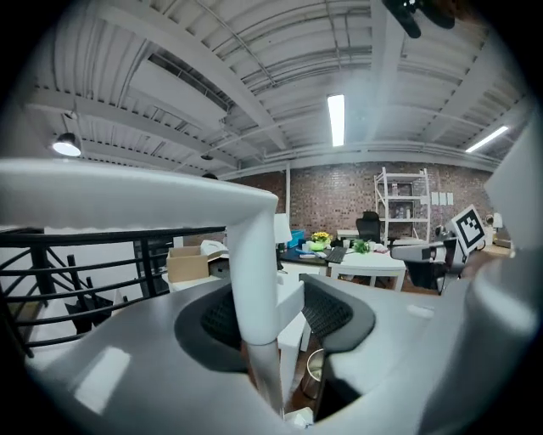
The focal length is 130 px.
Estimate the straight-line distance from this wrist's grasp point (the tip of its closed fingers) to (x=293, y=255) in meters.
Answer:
1.085

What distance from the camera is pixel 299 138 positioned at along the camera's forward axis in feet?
9.423

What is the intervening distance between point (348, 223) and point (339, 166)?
4.586 feet

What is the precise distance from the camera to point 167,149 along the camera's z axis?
2937 millimetres

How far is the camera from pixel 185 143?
2.421m

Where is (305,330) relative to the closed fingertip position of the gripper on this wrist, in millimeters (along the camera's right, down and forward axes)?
(103, 332, 221)

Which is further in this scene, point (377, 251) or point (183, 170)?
point (183, 170)

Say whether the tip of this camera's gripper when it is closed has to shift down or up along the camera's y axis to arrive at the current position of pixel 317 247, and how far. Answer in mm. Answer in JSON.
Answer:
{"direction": "down", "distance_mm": 291}

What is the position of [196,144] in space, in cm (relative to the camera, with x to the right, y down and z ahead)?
(-185.9, -170.6, 269.1)

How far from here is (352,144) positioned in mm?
2275

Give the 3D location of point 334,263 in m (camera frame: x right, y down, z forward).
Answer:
(0.467, 0.371, 0.858)

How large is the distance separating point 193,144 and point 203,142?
326 mm

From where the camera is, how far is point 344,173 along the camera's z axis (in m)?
2.824

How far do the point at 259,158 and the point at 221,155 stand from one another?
1137 mm

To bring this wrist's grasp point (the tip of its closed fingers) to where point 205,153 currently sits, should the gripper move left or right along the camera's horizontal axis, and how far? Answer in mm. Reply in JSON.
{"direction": "left", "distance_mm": 1592}

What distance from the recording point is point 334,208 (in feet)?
9.670

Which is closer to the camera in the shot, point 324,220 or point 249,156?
point 324,220

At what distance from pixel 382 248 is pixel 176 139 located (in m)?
3.948

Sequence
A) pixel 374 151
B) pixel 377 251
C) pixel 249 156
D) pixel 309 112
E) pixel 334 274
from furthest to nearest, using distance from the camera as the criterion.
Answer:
pixel 249 156
pixel 374 151
pixel 309 112
pixel 377 251
pixel 334 274

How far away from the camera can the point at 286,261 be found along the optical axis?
3.410ft

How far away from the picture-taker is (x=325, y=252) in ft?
3.863

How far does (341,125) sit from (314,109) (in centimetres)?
75.2

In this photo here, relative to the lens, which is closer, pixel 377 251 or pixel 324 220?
pixel 377 251

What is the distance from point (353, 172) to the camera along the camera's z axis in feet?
8.960

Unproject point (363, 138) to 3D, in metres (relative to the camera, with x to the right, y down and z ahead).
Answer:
(2.248, -1.829, 2.475)

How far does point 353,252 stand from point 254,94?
8.395ft

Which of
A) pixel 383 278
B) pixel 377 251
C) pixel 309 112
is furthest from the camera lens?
pixel 309 112
